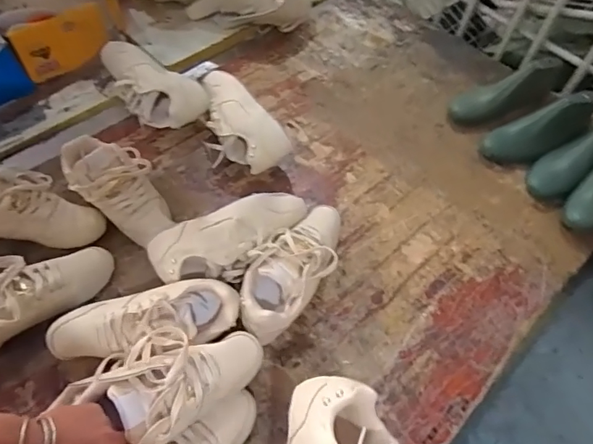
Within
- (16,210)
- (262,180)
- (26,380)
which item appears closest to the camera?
(26,380)

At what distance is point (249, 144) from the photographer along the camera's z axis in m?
0.813

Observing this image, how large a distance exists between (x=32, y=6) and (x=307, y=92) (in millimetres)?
571

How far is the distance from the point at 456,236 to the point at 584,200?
0.237 metres

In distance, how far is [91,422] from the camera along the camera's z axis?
478 millimetres

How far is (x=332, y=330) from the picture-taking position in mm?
731

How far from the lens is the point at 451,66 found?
1083mm

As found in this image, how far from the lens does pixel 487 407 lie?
0.728 m

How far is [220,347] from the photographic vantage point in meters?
0.598

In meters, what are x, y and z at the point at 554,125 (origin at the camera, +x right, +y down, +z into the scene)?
(0.514, -0.193, 0.929)

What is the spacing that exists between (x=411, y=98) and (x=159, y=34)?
0.598 m

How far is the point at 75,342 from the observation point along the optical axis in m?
0.633

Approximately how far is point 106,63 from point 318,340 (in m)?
0.728

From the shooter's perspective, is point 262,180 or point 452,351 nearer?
point 452,351

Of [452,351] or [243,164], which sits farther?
[243,164]

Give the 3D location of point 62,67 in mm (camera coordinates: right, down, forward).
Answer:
(-493, -326, 981)

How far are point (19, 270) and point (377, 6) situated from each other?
1.029 metres

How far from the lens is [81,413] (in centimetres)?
48.4

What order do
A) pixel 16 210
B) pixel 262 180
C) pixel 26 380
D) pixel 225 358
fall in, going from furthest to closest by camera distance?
pixel 262 180 → pixel 16 210 → pixel 26 380 → pixel 225 358

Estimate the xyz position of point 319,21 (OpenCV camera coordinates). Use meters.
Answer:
(0.058, -0.504, 1.172)

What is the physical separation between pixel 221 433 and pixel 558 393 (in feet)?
1.772

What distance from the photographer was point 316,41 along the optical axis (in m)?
1.136

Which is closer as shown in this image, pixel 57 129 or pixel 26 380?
pixel 26 380
